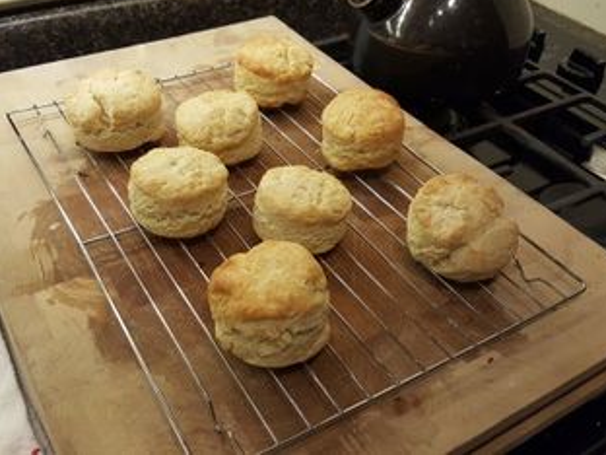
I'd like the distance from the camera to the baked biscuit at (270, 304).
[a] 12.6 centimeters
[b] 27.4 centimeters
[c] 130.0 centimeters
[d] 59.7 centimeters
[d] 59.7 centimeters
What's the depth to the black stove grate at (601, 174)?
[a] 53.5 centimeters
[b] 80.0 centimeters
[b] 80.0 centimeters
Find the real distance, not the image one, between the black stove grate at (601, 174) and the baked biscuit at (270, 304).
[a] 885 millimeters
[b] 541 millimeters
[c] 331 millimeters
[c] 331 millimeters
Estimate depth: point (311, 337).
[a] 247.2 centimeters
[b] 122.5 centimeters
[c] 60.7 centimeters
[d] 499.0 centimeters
[c] 60.7 centimeters
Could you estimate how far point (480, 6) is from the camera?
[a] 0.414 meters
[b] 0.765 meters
[b] 0.765 meters
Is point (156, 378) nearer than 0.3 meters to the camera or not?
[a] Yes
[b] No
[b] No
